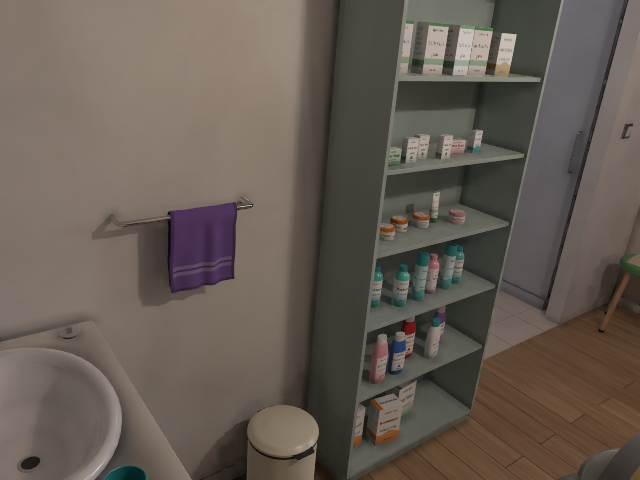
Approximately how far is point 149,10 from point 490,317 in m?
1.762

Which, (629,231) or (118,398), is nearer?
(118,398)

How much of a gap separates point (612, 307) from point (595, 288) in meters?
0.282

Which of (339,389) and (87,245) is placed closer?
(87,245)

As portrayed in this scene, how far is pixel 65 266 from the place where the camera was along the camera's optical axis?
1.428 m

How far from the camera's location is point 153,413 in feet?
5.798

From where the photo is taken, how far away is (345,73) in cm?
167.1

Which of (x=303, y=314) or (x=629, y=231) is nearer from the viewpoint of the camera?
(x=303, y=314)

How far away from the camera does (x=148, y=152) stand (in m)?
1.456

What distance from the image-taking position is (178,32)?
1.394 meters

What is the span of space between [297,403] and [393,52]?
141.0 centimetres

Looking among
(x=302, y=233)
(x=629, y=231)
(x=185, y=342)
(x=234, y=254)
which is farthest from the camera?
(x=629, y=231)

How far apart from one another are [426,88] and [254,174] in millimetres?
756

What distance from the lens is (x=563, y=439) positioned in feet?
8.031

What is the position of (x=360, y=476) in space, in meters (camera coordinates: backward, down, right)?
(-2.148, 0.953, 0.163)

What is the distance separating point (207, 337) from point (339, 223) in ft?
1.931

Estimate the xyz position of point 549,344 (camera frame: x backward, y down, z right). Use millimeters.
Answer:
(-3213, 630, 1383)

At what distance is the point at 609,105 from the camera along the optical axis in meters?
2.968

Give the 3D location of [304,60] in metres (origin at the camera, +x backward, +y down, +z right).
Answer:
(-1.648, -0.555, -0.048)

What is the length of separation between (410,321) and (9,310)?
1408 mm

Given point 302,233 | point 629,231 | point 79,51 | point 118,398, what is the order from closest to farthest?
1. point 118,398
2. point 79,51
3. point 302,233
4. point 629,231

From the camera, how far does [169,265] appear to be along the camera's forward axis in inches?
59.68

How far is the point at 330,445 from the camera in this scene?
211.1 centimetres
